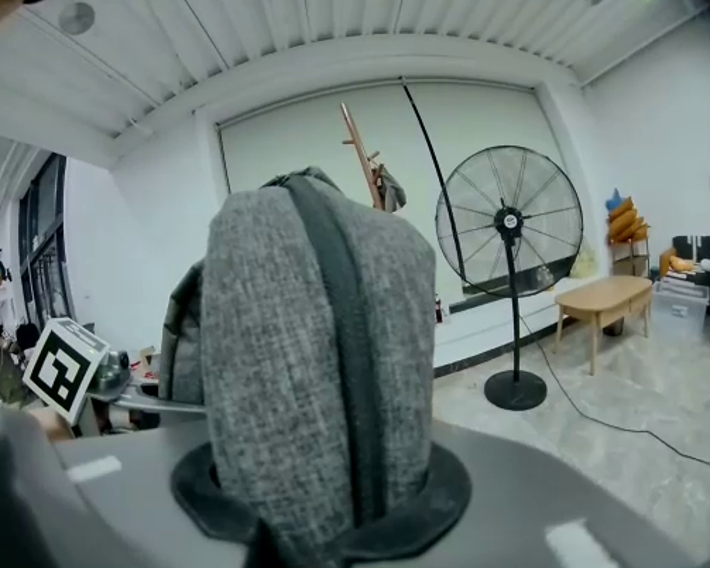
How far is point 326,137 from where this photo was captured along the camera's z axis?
159.7cm

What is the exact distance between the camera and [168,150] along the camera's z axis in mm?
1284

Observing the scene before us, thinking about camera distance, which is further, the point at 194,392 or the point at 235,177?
the point at 235,177

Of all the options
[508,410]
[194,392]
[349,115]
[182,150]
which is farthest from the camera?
[182,150]

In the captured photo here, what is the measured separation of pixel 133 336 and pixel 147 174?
1.538 meters

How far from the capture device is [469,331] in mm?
1584

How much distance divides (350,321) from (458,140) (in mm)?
2260

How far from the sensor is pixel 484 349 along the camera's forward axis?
159.1 cm

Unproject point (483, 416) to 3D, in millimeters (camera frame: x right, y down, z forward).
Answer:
(795, 769, 1069)

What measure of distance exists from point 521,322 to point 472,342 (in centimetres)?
56.5

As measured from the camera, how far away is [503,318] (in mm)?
1627

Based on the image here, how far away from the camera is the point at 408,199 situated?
5.484 feet

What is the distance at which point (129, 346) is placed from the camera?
1.343 meters

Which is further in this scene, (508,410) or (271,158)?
(271,158)

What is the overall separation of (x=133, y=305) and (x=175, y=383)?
2.171 meters

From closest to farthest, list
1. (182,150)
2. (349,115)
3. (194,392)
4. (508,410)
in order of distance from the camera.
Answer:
(194,392) → (349,115) → (508,410) → (182,150)

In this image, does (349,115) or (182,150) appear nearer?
(349,115)

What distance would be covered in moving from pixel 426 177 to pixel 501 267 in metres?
0.988

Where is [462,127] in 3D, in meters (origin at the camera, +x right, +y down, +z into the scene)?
(1.007, -1.421, 1.659)

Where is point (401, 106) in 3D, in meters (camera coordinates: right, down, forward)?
(0.452, -1.570, 1.617)

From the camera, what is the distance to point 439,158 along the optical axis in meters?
1.668

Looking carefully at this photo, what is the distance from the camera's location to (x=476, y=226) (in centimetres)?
108.9

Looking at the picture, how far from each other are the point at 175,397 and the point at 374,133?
2045 mm
